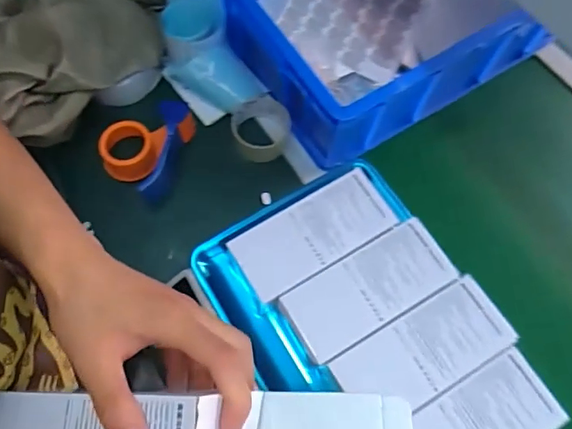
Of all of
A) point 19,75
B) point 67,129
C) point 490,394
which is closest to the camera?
point 490,394

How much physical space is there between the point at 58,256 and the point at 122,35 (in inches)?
21.50

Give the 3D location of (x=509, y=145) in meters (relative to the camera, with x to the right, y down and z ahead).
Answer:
(0.379, -0.122, 0.870)

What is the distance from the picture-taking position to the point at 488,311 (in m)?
0.486

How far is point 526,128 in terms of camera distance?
2.791 feet

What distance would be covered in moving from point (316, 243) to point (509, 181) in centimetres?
53.4

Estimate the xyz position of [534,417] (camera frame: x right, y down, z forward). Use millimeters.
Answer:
(214, 175, 458)

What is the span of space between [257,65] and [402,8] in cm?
24.8

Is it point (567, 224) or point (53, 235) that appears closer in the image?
point (53, 235)

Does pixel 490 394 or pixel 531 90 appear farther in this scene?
pixel 531 90

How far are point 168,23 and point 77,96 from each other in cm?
18.0

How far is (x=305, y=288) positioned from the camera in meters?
0.481

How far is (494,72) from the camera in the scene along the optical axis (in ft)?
2.656

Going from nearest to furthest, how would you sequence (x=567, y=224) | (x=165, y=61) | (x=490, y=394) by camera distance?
(x=490, y=394)
(x=165, y=61)
(x=567, y=224)

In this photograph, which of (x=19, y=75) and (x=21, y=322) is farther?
(x=19, y=75)

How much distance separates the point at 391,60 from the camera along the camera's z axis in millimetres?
773

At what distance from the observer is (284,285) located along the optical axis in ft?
1.575

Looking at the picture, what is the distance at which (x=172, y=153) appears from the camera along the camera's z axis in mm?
749

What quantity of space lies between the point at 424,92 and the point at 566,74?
0.955 feet

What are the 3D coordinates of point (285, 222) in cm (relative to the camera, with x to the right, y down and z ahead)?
(-0.2, 0.7, 49.8)

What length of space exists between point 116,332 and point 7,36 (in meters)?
0.607

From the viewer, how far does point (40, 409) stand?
0.958ft

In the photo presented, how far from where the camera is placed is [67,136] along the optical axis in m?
0.698
